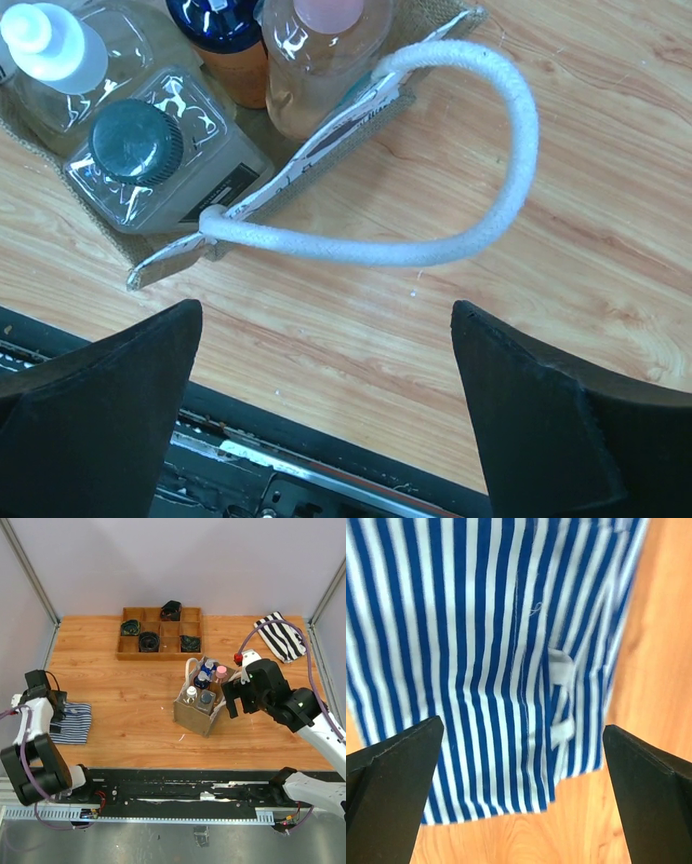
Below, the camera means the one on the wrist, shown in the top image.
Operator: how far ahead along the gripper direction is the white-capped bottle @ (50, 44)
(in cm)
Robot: around 8.3 cm
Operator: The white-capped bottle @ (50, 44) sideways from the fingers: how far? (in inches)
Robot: 4.1 in to the left
